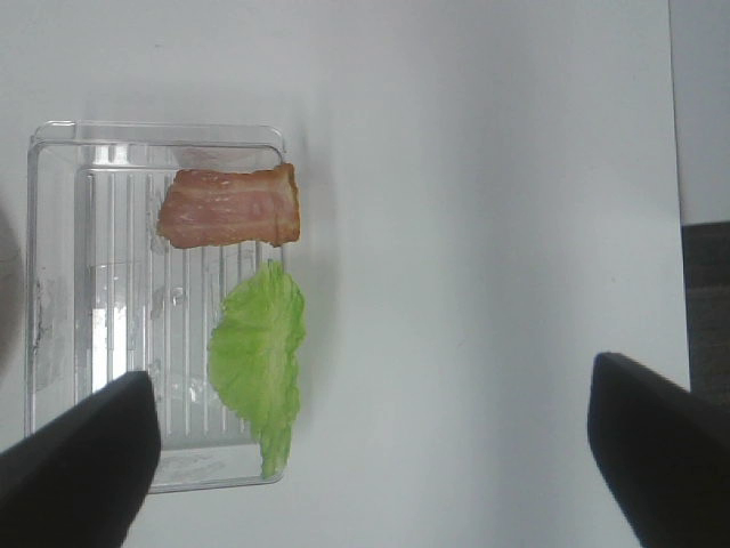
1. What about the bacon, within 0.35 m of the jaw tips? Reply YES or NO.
YES.
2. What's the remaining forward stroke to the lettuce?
~0.199 m.
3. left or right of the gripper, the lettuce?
Left.
